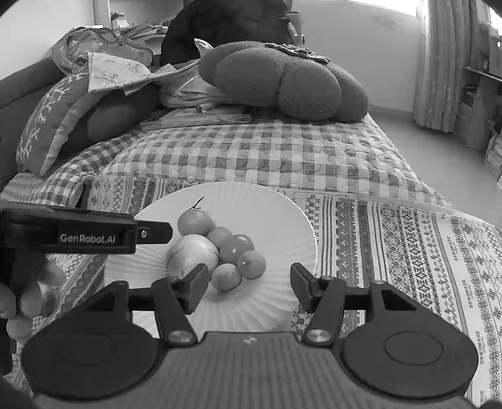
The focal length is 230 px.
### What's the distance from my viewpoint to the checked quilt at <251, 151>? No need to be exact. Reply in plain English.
The checked quilt at <251, 151> appears at a camera distance of 33 centimeters.

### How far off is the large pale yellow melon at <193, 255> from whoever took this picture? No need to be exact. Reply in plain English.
The distance from the camera to the large pale yellow melon at <193, 255> comes out to 21 centimeters.

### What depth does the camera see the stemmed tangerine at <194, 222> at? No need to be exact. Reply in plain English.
From where the picture was taken, the stemmed tangerine at <194, 222> is about 24 centimeters away.

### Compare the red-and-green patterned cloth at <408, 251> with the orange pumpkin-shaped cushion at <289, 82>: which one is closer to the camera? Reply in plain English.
Looking at the red-and-green patterned cloth at <408, 251> and the orange pumpkin-shaped cushion at <289, 82>, what sits nearer the lens is the red-and-green patterned cloth.

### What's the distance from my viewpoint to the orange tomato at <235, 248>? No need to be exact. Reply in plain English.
The orange tomato at <235, 248> has a depth from the camera of 23 centimeters.

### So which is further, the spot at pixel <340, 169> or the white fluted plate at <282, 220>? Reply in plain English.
Of the spot at pixel <340, 169> and the white fluted plate at <282, 220>, the one with the larger depth is the spot at pixel <340, 169>.

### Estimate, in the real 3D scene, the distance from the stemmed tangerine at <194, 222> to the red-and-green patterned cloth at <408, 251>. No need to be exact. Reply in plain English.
The actual distance between the stemmed tangerine at <194, 222> and the red-and-green patterned cloth at <408, 251> is close to 25 centimeters.

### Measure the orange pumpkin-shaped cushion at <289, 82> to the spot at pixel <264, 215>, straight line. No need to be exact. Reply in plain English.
The vector from the orange pumpkin-shaped cushion at <289, 82> to the spot at pixel <264, 215> has a length of 24 centimeters.

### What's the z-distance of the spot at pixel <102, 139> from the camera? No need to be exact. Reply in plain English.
The distance from the camera to the spot at pixel <102, 139> is 47 centimeters.

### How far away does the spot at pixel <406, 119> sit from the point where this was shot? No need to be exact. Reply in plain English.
The camera is separated from the spot at pixel <406, 119> by 167 centimeters.

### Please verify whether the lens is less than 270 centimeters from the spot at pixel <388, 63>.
Yes

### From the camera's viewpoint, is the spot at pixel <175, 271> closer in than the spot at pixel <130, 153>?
Yes

